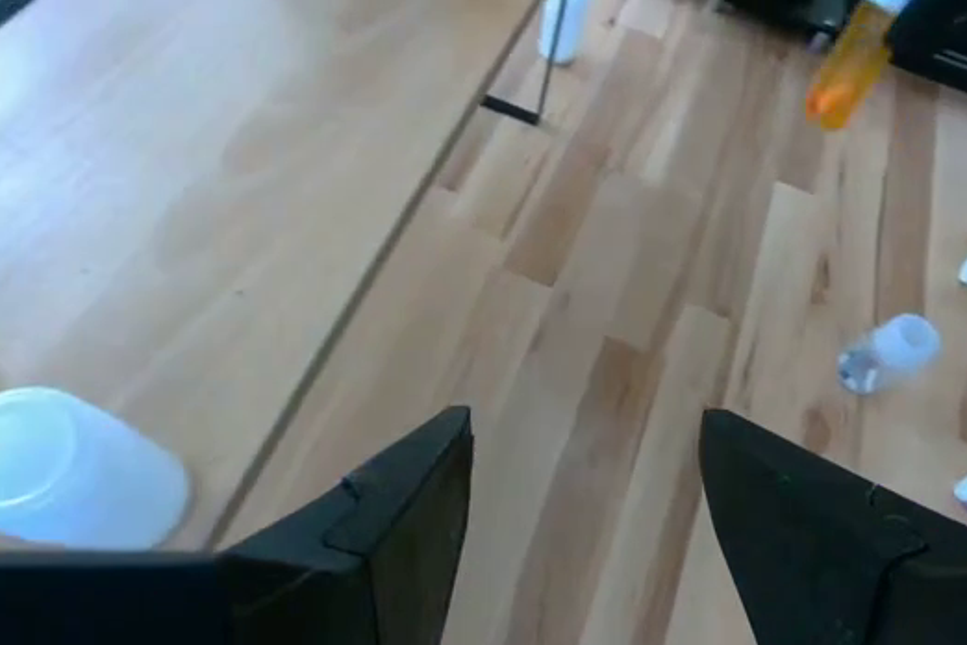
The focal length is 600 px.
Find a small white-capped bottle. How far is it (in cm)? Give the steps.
Location: (886, 356)
Edges: (844, 381), (934, 327)
Size in pixels = √((934 − 844)² + (381 − 327)²) = 105 px
Physical size ≈ 6.6 cm
Distance from the camera = focal length × physical size ÷ size in pixels = 600 × 6.6 ÷ 105 = 37.7 cm
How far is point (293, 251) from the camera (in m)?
0.231
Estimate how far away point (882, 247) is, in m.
0.472
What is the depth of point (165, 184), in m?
0.236
